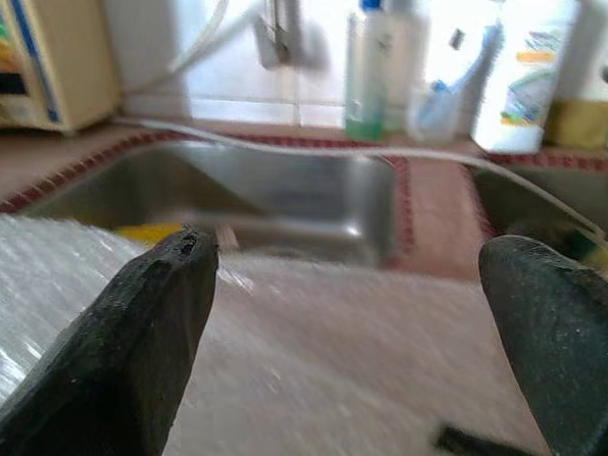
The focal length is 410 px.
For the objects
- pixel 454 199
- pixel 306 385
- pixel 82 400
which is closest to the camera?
pixel 82 400

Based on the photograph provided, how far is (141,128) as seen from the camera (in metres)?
0.65

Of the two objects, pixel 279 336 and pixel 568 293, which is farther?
pixel 279 336

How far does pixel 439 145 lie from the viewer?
1.896ft

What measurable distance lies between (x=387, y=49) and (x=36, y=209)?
18.61 inches

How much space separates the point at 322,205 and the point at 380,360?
0.42 metres

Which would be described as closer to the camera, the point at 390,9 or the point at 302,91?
the point at 390,9

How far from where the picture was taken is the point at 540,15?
468 mm

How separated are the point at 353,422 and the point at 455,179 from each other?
14.62 inches

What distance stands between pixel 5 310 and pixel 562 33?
616mm

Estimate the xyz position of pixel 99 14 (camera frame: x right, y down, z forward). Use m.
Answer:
(-0.313, -0.327, 0.616)

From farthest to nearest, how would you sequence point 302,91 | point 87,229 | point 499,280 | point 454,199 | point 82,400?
point 302,91
point 454,199
point 87,229
point 499,280
point 82,400

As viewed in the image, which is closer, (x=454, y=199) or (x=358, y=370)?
(x=358, y=370)

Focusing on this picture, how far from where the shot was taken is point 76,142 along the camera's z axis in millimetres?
588

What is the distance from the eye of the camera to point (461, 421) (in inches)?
7.63

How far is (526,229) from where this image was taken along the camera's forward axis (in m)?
0.54

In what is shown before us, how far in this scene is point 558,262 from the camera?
0.252 feet

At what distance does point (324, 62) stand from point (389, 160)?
0.646 feet

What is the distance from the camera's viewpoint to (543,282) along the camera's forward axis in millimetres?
75

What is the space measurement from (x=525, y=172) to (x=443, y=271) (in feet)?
0.97

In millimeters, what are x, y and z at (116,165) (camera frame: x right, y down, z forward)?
(-265, -88, 574)

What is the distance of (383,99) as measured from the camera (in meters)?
0.58

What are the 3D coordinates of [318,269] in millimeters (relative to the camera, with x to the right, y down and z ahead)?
(10, 30, 293)
